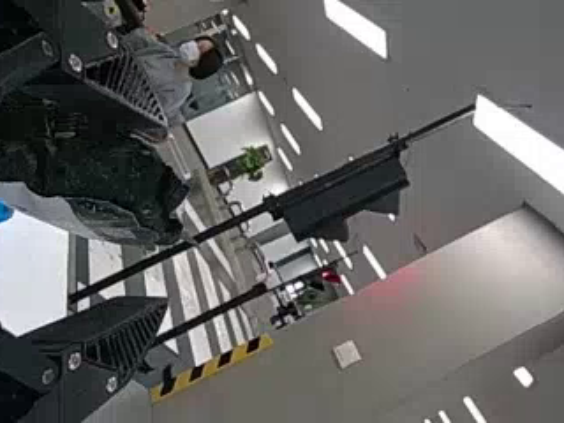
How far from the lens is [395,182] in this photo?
2.06 metres

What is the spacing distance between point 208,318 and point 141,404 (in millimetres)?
601

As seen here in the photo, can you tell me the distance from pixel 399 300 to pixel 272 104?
5600 millimetres

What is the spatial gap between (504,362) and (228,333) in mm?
3360

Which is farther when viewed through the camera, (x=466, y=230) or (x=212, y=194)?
(x=212, y=194)

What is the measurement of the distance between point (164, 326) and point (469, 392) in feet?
7.29

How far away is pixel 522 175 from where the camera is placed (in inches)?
95.66

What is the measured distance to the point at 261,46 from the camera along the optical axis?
288.54 inches

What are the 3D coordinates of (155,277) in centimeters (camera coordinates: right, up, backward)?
(-108.5, -57.2, -335.6)

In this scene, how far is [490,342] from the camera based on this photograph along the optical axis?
2.00 m

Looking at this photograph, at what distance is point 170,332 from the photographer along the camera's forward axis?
2.49 m

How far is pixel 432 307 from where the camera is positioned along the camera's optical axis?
2211 mm

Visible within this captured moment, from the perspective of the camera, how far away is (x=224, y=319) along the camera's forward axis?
497.8 centimetres

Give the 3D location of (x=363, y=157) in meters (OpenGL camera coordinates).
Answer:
(0.451, 0.295, -2.082)

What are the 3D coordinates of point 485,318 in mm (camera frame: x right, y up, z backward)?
(1140, -598, -2087)

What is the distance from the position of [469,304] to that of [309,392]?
1.04 meters

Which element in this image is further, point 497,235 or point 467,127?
point 467,127

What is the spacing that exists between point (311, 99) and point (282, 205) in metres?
4.58

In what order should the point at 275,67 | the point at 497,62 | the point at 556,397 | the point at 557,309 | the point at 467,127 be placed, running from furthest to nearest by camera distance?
the point at 275,67
the point at 556,397
the point at 467,127
the point at 497,62
the point at 557,309

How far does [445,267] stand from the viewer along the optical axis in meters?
2.36

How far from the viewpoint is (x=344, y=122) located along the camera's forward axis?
5.23m

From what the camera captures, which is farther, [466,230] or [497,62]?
[466,230]

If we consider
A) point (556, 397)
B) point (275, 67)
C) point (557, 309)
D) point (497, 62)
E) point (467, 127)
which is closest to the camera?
point (557, 309)
